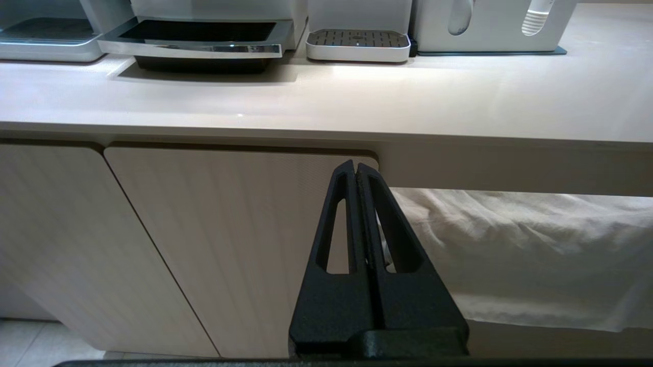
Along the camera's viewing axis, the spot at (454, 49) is 25.0 inches out.
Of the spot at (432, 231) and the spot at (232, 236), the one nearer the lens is the spot at (232, 236).
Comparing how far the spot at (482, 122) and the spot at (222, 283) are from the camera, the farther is the spot at (222, 283).
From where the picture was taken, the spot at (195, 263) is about 26.6 inches away.
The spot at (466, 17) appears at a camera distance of 23.6 inches.
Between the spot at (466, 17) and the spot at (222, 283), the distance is 28.3 inches.
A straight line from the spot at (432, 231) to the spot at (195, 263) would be 20.5 inches long.
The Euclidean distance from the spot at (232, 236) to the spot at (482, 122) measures 17.7 inches.
